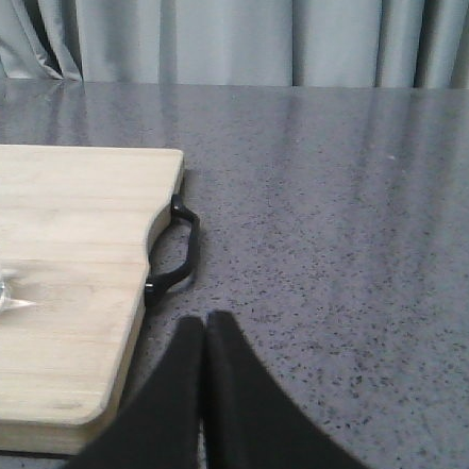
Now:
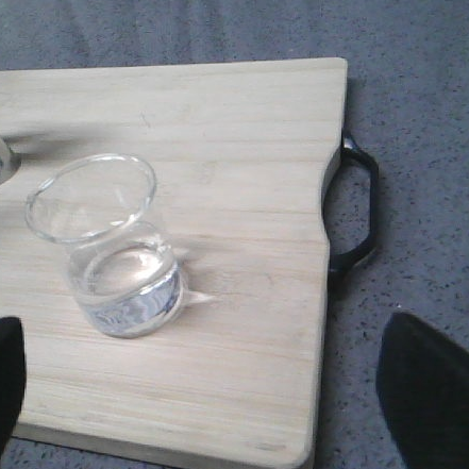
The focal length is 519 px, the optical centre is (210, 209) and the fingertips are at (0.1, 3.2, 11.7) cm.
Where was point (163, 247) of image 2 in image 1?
out of view
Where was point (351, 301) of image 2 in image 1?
[166, 316]
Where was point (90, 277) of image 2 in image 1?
out of view
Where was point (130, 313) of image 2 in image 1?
out of view
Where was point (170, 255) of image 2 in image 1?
out of view
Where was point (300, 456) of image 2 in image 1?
[94, 411]
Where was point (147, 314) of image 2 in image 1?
out of view
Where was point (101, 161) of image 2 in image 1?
out of view
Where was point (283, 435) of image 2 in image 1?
[80, 397]
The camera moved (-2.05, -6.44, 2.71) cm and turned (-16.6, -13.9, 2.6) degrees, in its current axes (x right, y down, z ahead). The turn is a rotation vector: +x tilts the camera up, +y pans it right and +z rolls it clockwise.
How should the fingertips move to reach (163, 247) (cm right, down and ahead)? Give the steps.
Match in image 1: out of view, so can't triangulate
Depth by eye ≈ 20.5 cm
Right of the camera = (x - centre x) × depth / focal length = (163 - 210) × 20.5 / 519 = -1.9 cm
Down from the camera = (y - centre y) × depth / focal length = (247 - 209) × 20.5 / 519 = 1.5 cm
From the fingertips = (right, down, depth) - fingertips = (-1.9, 1.5, 20.5) - (0.1, 3.2, 11.7) = (-2.0, -1.7, 8.8) cm
If I closed now, would that point be between the fingertips? no
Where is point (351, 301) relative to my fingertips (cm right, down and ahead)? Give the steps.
Match in image 1: (166, 316)
Lens distortion: small
With the camera's turn undone = (166, 316) rotated by (16.6, 13.9, -2.6) degrees = (295, 163)
Shift in y = 163 - 301 = -138 px
Pixels from centre = 163 - 209 = -46 px
Depth = (focal length × move down - pixels from centre × move ahead) / shift = (519 × (-6.44) - (-46) × 2.71) / (-138) = (-3342.36 - (-124.66)) / (-138) = -3217.7 / (-138) = 23.3 cm
Right of the camera = (x - centre x) × depth / focal length = (351 - 210) × 23.3 / 519 = 6.3 cm
Down from the camera = (y - centre y) × depth / focal length = (301 - 209) × 23.3 / 519 = 4.1 cm
From the fingertips = (right, down, depth) - fingertips = (6.3, 4.1, 23.3) - (0.1, 3.2, 11.7) = (6.2, 0.9, 11.6) cm
If I closed now, would that point be between the fingertips? no
